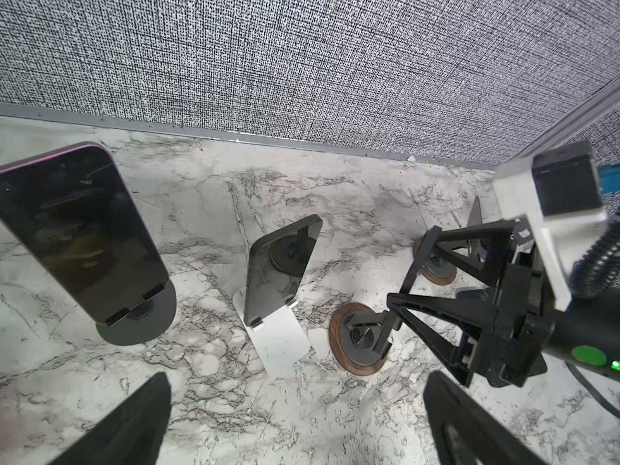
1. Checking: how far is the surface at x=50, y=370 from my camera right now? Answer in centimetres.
about 24.5 centimetres
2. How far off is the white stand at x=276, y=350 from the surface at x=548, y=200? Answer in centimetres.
about 29.2 centimetres
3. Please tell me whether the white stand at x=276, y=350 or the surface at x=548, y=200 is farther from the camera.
the white stand at x=276, y=350
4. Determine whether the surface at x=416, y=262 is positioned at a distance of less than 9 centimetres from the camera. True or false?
false
